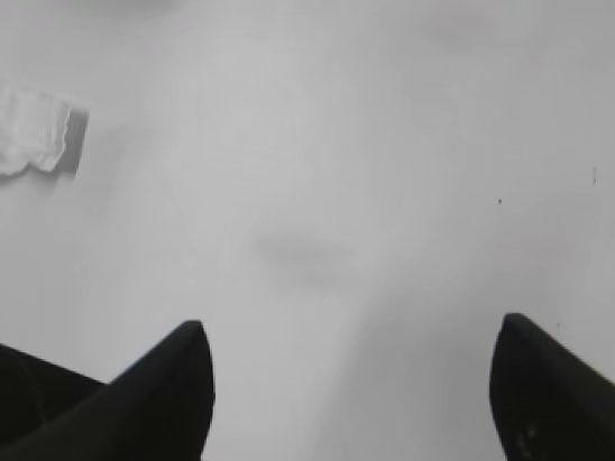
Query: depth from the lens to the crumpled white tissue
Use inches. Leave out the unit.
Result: 11.2
